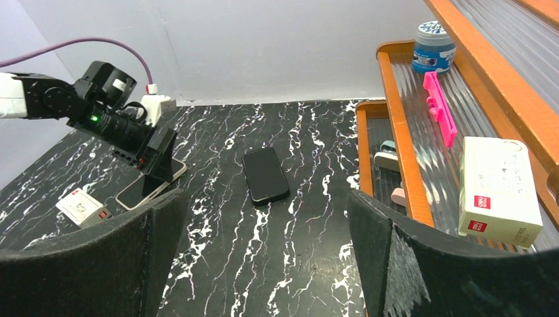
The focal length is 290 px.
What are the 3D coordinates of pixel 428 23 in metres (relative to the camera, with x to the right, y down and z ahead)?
(0.248, -0.230, 0.473)

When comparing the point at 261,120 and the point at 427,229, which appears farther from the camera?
the point at 261,120

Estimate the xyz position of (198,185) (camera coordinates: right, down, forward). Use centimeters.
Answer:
(-17.2, 5.2, 60.4)

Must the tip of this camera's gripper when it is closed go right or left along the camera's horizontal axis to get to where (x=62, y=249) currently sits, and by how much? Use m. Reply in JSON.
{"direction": "left", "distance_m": 0.046}

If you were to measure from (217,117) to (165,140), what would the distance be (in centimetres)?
26.4

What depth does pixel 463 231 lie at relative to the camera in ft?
0.852

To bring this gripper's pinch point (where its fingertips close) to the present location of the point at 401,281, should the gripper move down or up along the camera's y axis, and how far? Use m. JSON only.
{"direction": "down", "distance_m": 0.018}

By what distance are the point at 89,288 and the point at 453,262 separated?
0.288 ft

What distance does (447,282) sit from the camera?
0.062m

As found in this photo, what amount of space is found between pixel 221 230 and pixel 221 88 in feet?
1.569

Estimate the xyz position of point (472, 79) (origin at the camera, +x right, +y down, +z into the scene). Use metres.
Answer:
(0.295, -0.125, 0.432)

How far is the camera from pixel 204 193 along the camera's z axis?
0.586 meters

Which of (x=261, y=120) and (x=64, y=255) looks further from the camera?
(x=261, y=120)

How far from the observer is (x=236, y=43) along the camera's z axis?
74.2cm

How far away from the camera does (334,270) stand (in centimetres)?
42.1

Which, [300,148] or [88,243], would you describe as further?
[300,148]

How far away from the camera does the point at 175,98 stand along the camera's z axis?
0.900 m

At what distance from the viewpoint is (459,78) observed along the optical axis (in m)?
0.454

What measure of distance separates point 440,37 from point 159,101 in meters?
0.504

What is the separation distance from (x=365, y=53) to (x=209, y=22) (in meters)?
0.396

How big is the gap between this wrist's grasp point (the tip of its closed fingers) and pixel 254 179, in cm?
43.0

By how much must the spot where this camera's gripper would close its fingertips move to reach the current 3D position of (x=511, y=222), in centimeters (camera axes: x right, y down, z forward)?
(19.9, 3.2, 8.4)

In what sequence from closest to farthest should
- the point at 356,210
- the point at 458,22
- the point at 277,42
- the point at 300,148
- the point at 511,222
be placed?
the point at 356,210, the point at 511,222, the point at 458,22, the point at 300,148, the point at 277,42

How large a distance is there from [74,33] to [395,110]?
91.5cm

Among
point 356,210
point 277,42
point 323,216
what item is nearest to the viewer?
point 356,210

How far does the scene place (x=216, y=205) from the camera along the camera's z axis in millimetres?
556

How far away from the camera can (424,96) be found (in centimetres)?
44.3
